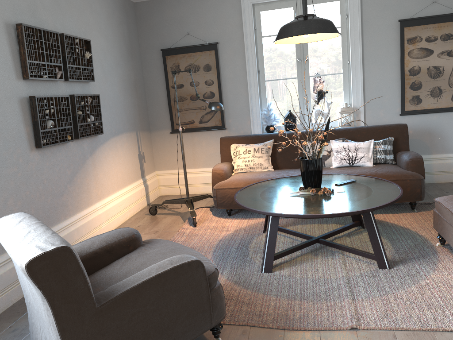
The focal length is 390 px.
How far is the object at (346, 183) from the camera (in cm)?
331.9
